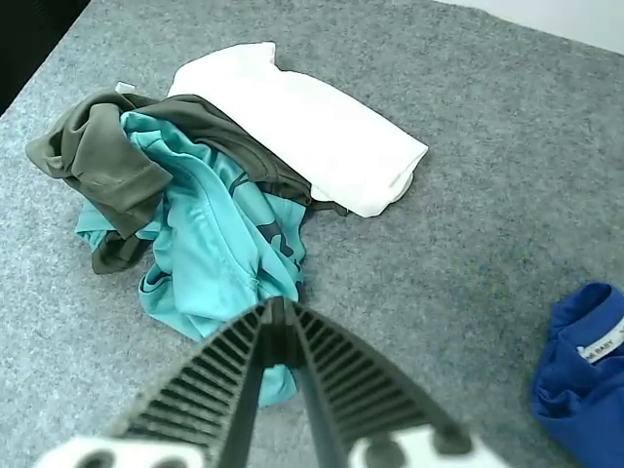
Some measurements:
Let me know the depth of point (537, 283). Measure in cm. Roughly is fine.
The camera is 34 centimeters from point (537, 283).
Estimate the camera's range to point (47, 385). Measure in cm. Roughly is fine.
Approximately 34 centimeters.
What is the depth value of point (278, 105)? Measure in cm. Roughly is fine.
It's about 34 centimeters away.
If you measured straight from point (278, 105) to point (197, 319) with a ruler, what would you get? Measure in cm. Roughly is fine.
~17 centimeters
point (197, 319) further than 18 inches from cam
no
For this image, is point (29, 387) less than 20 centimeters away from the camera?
no
